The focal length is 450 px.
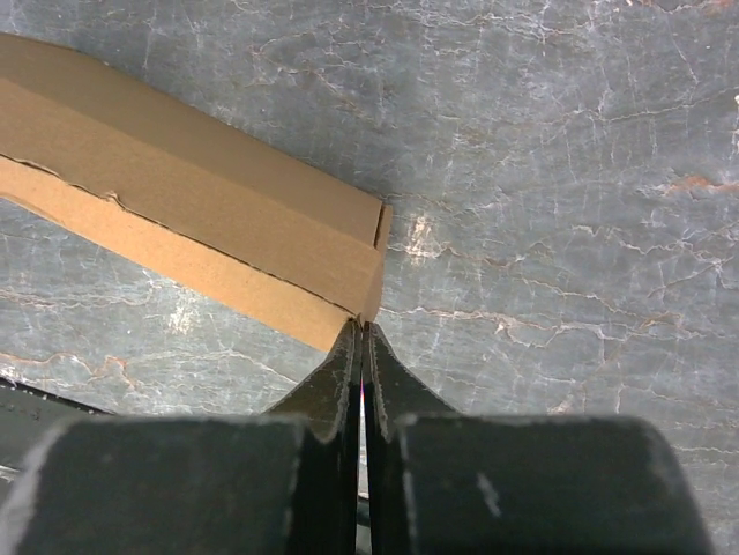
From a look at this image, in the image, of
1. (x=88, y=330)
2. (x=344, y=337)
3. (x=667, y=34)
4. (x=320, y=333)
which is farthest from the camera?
(x=88, y=330)

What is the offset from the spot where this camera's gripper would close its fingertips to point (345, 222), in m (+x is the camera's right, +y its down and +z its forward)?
(-0.007, -0.041, 0.038)

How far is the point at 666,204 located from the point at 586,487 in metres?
0.297

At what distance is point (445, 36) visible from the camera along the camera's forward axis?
25.2 cm

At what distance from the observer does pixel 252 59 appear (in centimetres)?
25.7

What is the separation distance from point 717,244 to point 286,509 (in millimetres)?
331

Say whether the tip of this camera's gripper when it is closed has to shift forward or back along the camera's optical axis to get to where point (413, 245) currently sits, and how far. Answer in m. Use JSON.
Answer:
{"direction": "forward", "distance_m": 0.130}

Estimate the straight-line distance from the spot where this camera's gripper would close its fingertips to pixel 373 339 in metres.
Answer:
0.022

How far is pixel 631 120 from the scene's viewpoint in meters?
0.260

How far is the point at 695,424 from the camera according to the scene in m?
0.304

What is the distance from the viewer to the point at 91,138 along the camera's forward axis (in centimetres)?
15.8

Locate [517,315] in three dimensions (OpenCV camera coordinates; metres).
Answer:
(0.096, 0.024, 0.288)

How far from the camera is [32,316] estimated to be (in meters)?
0.295

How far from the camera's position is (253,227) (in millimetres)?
156

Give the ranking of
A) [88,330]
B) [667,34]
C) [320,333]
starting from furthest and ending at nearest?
[88,330], [667,34], [320,333]

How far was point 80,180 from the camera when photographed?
0.466 ft

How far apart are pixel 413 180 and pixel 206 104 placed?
130mm

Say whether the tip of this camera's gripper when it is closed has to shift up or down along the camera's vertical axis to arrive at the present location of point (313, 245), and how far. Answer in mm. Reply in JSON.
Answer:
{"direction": "up", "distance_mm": 30}

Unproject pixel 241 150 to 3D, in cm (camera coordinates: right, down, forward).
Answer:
(-6.2, -6.3, 22.3)

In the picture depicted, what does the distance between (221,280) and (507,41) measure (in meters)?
0.212

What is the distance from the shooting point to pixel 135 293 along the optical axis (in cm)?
29.0

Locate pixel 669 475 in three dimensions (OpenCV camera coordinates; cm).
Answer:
(2.2, 1.4, 3.2)

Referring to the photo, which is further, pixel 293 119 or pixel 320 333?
pixel 293 119

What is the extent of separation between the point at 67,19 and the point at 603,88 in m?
0.308

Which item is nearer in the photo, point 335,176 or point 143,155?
point 143,155

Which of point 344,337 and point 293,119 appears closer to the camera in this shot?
point 344,337

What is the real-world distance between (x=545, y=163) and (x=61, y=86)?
0.246 meters
